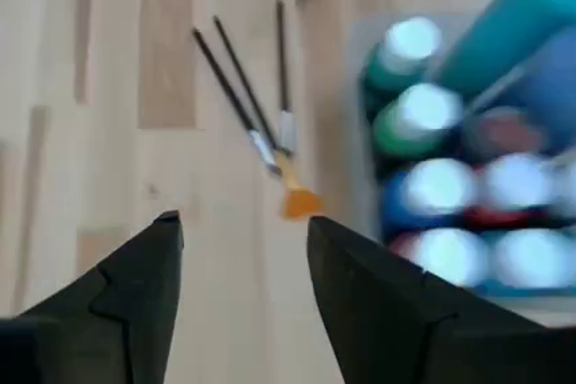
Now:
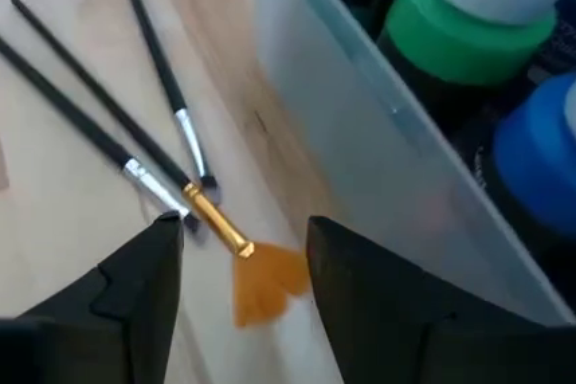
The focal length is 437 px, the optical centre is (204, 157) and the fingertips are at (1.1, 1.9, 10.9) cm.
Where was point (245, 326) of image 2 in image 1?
[286, 220]
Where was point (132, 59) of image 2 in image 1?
[269, 72]
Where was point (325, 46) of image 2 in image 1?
[354, 117]
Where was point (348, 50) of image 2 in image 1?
[358, 126]
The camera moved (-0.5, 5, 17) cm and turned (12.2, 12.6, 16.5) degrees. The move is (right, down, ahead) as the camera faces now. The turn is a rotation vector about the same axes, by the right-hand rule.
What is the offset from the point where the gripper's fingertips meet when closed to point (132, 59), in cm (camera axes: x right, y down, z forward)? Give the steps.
Match in image 1: (269, 72)
Lens distortion: small
With the camera's turn undone = (269, 72) rotated by (-12.2, -12.6, -16.5) degrees = (160, 164)
Disparity in y = 164 − 59 = 105 px
Pixels from centre = 164 − 157 = 7 px
Depth = (focal length × move down − pixels from centre × move ahead) / disparity = (437 × 5 − 7 × 17) / 105 = (2185 − 119) / 105 = 2066 / 105 = 19.7 cm
Right of the camera = (x − centre x) × depth / focal length = (132 − 204) × 19.7 / 437 = -3.2 cm
Down from the camera = (y − centre y) × depth / focal length = (59 − 157) × 19.7 / 437 = -4.4 cm
From the fingertips = (right, down, depth) − fingertips = (-3.2, -4.4, 19.7) − (1.1, 1.9, 10.9) = (-4.3, -6.3, 8.8) cm
Between the fingers? no
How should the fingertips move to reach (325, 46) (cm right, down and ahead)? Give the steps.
Match in image 1: (354, 117)
Lens distortion: small
With the camera's turn undone = (354, 117) rotated by (-12.2, -12.6, -16.5) degrees = (250, 184)
Disparity in y = 184 − 46 = 138 px
Pixels from centre = 184 − 157 = 27 px
Depth = (focal length × move down − pixels from centre × move ahead) / disparity = (437 × 5 − 27 × 17) / 138 = (2185 − 459) / 138 = 1726 / 138 = 12.5 cm
Right of the camera = (x − centre x) × depth / focal length = (325 − 204) × 12.5 / 437 = 3.5 cm
Down from the camera = (y − centre y) × depth / focal length = (46 − 157) × 12.5 / 437 = -3.2 cm
From the fingertips = (right, down, depth) − fingertips = (3.5, -3.2, 12.5) − (1.1, 1.9, 10.9) = (2.4, -5.1, 1.6) cm
Between the fingers? no
